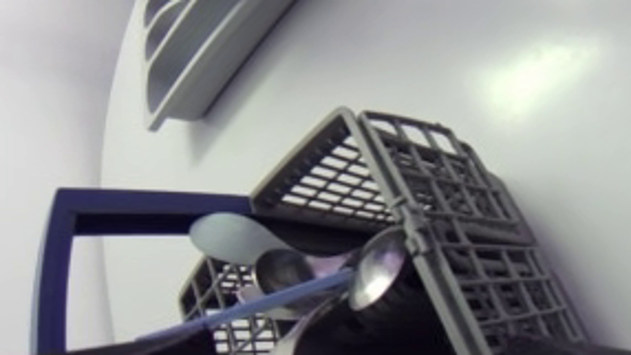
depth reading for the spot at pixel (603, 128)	21.8cm.
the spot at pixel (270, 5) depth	42.7cm.
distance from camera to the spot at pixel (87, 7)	107.7cm.
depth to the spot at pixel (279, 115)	42.6cm.
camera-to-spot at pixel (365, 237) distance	25.8cm.
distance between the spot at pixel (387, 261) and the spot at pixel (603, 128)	14.3cm.
